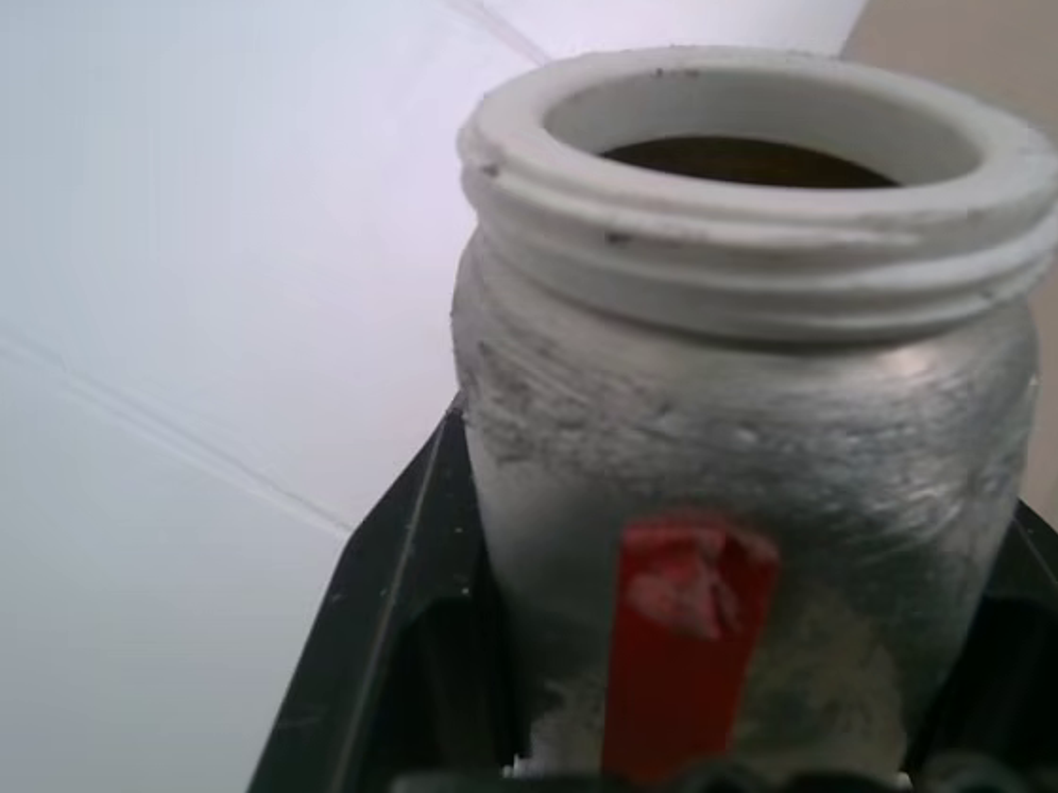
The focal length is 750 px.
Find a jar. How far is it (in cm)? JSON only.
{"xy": [741, 369], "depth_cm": 5.2}
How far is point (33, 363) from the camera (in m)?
0.45
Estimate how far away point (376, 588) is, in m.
0.06
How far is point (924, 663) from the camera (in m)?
0.06
